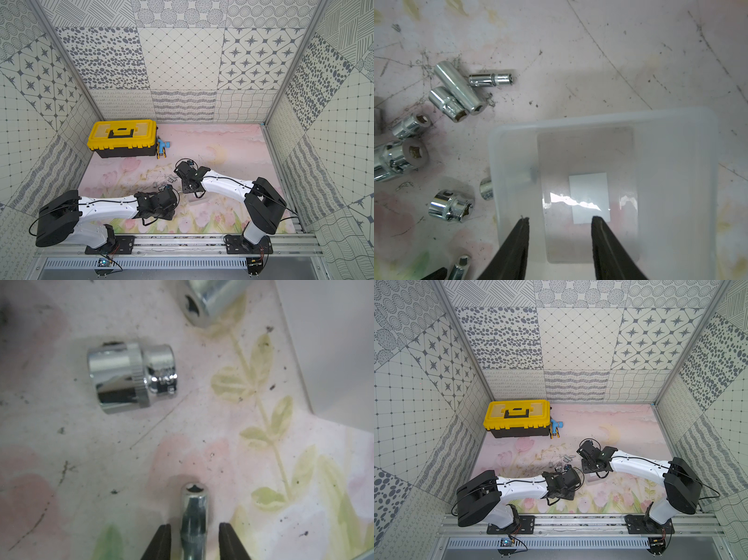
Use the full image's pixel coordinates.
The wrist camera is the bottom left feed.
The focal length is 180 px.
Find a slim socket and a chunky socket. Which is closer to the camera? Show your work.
Slim socket: pixel (193, 537), depth: about 9.2 cm
Chunky socket: pixel (133, 377), depth: about 6.3 cm
Depths: 6.3 < 9.2
Closer to the camera: chunky socket
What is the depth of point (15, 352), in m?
0.07
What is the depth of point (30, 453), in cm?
7.9
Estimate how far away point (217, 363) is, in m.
0.09
